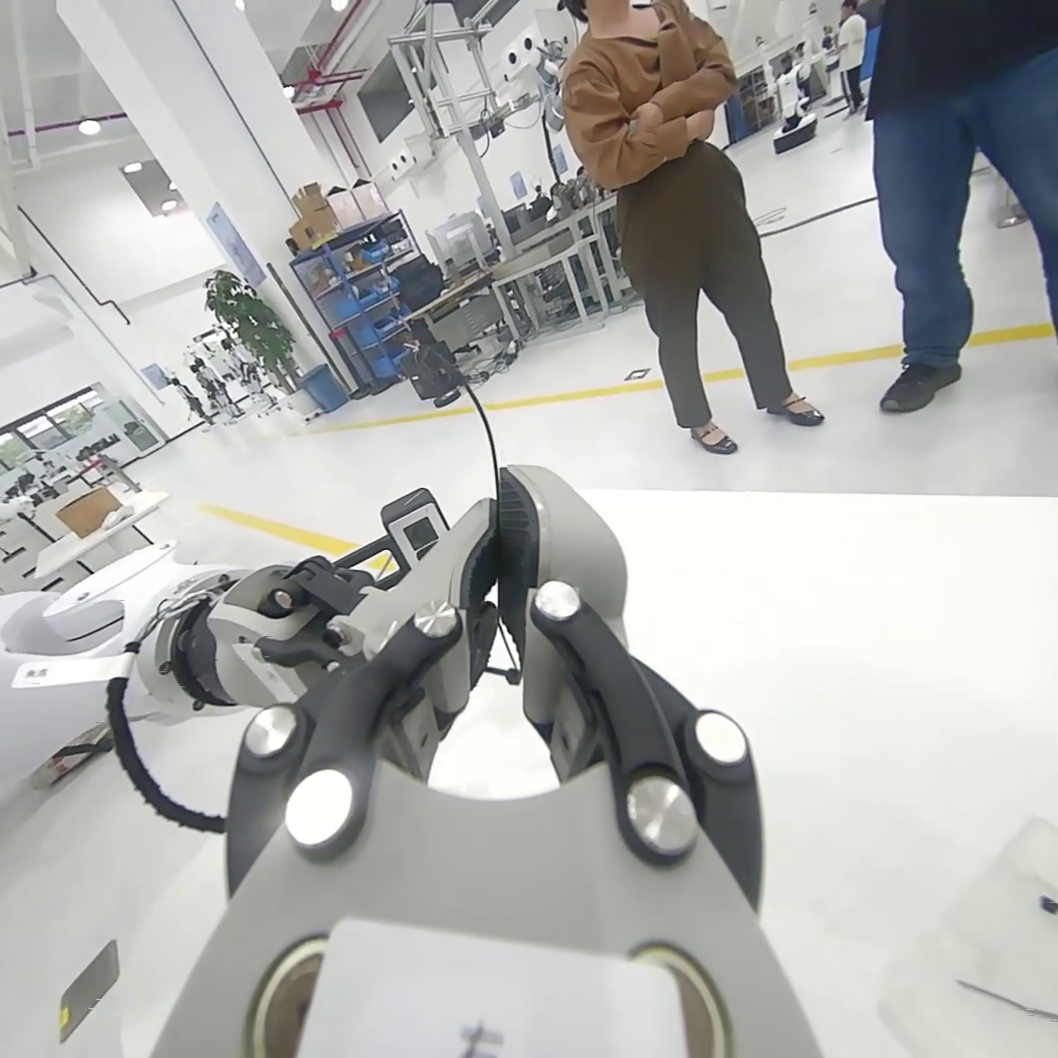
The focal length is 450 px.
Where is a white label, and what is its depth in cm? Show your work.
Position in the image: (397, 990)
Endpoints: (316, 988), (676, 988)
Span in pixels = 676 - 316 = 360 px
Real span ≈ 3.4 cm
Depth = focal length * real span / span in pixels = 450 * 3.4 / 360 = 4.2 cm
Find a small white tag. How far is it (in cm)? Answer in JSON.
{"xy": [62, 670], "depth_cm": 19.8}
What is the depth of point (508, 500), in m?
0.12
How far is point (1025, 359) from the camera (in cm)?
135.4
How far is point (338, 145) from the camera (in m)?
5.69
